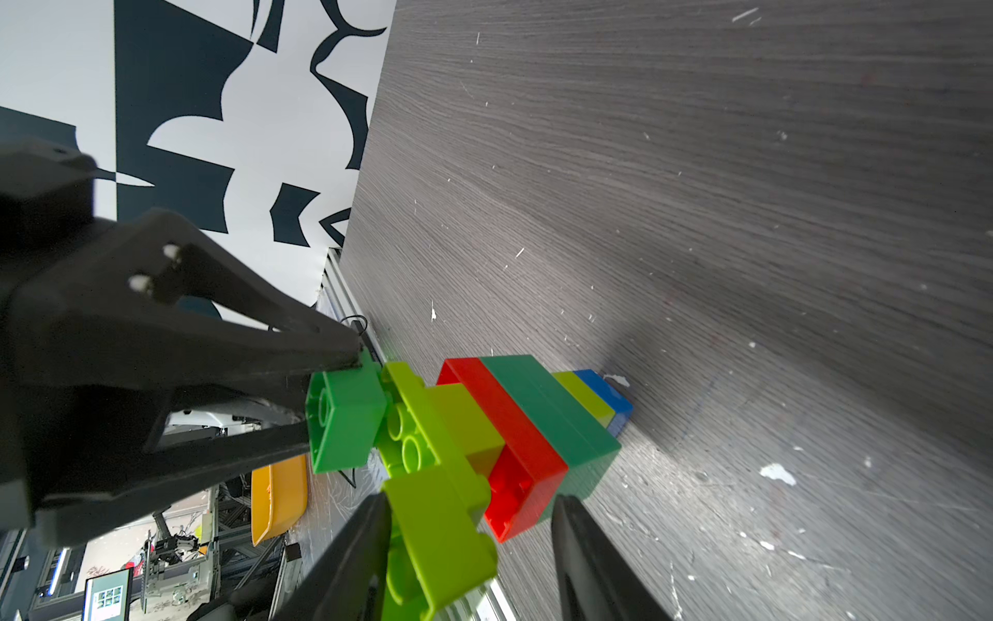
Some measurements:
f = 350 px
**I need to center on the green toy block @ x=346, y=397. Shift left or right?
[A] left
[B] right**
[A] left

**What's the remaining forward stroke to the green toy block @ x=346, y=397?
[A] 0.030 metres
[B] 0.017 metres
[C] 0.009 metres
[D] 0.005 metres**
[A] 0.030 metres

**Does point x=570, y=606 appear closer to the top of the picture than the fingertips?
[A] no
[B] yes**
[A] no

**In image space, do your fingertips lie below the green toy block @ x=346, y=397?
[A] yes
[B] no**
[A] yes

